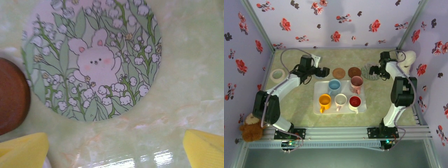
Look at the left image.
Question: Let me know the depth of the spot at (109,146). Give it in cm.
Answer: 17.8cm.

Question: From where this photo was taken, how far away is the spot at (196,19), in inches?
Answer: 6.2in.

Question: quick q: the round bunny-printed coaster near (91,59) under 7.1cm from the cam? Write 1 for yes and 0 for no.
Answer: 0

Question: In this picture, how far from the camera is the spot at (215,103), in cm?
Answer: 16.1cm.

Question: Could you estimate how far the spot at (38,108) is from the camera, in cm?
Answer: 18.5cm.

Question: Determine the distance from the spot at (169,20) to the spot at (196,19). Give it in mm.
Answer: 30mm.

